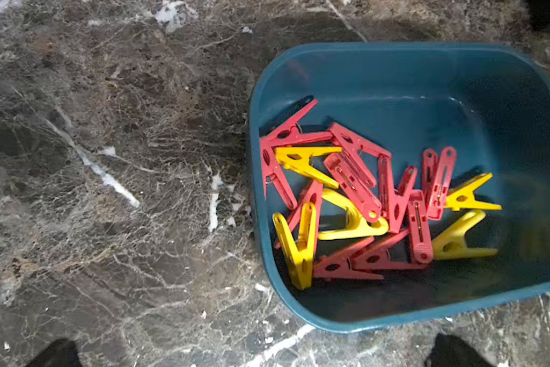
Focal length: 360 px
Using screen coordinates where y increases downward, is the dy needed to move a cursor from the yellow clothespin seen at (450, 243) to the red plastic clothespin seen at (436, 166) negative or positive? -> negative
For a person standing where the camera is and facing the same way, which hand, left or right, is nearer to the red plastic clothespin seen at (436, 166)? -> right
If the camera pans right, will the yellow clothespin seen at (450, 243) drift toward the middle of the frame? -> yes
